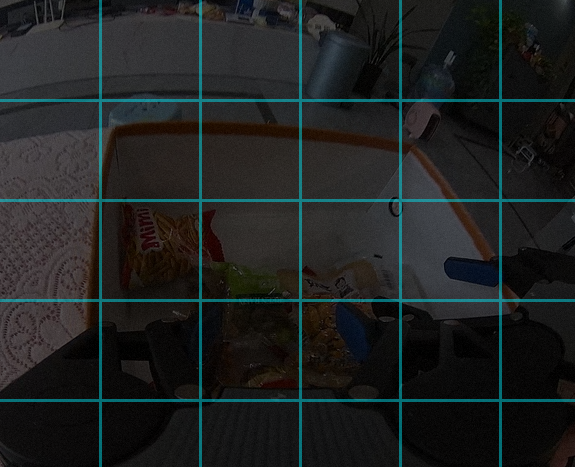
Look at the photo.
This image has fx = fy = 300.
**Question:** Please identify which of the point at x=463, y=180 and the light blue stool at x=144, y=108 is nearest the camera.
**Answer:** The light blue stool at x=144, y=108

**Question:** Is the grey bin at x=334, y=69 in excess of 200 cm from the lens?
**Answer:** No

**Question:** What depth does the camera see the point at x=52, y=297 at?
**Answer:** 19.2 cm

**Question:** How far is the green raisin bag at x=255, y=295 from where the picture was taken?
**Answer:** 19.7 cm

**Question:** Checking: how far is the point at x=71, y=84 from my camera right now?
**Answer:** 103.8 cm

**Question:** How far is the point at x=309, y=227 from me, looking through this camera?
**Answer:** 32.7 cm

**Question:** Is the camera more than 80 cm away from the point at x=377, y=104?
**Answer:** Yes

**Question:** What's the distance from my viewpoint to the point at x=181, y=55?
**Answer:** 121.2 cm

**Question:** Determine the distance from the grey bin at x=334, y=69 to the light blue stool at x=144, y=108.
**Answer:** 99.0 cm

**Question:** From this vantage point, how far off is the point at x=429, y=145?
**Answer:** 162.5 cm

